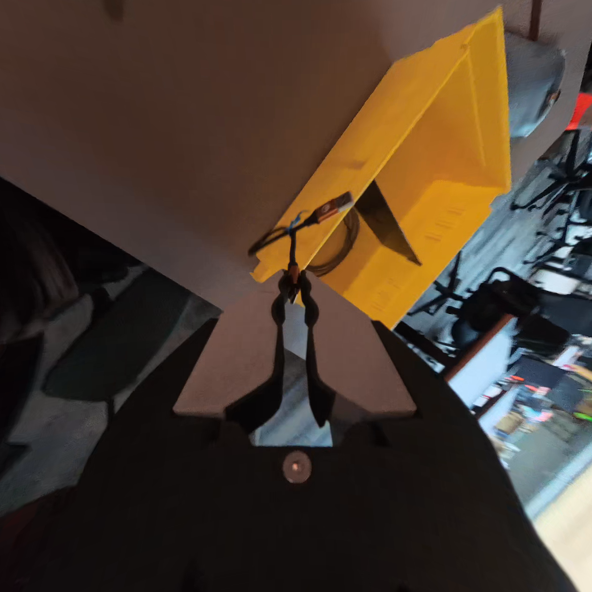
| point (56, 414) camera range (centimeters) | 111.8 |
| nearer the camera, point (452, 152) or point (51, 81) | point (51, 81) |
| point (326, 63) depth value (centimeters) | 24.3 |
